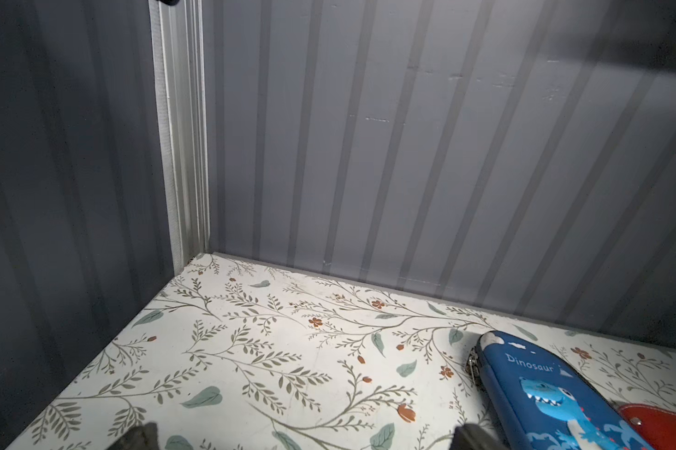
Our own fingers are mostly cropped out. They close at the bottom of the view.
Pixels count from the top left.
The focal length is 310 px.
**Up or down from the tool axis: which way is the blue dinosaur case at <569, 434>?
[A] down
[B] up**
[A]

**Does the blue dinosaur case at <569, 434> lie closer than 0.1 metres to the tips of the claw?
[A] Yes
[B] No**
[B]

